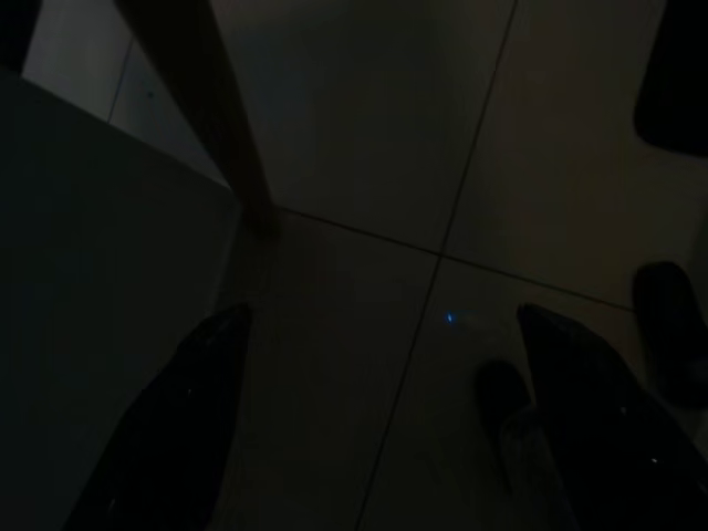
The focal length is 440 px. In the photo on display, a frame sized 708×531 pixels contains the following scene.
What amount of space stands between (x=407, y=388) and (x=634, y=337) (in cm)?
34.5

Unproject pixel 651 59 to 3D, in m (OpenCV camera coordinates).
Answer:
(0.446, -0.314, 0.653)

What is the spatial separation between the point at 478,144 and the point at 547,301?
26.2cm

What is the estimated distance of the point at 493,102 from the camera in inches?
26.91

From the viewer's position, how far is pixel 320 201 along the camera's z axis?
0.715 meters

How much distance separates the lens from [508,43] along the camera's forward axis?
683 millimetres

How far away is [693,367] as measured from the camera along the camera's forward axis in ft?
2.000

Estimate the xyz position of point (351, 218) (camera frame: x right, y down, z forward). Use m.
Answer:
(-0.005, -0.079, 0.707)

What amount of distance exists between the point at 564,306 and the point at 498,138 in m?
0.276

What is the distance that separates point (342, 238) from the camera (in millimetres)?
707

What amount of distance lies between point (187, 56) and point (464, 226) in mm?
489

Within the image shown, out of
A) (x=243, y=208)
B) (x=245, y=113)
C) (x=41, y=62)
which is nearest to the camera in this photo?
(x=245, y=113)

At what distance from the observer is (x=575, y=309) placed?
25.79 inches

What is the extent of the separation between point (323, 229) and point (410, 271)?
15.5 cm

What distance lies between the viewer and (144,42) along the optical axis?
26.6 centimetres

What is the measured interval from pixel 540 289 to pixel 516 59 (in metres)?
0.360

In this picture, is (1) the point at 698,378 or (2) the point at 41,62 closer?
(1) the point at 698,378

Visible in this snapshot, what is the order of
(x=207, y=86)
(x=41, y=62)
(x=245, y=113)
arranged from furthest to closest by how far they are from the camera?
(x=41, y=62)
(x=245, y=113)
(x=207, y=86)

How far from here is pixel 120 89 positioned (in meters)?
0.759

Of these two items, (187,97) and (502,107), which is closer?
(187,97)

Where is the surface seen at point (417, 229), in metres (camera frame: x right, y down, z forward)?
(0.099, -0.060, 0.691)

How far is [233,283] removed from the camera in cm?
72.7
